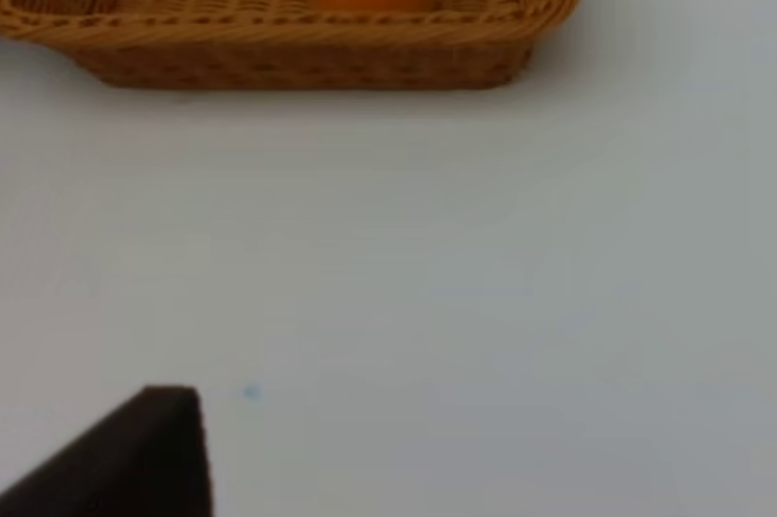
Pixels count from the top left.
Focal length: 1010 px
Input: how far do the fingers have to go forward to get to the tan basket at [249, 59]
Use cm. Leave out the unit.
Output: 40.3
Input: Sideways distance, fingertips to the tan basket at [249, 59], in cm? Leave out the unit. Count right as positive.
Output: -14.6
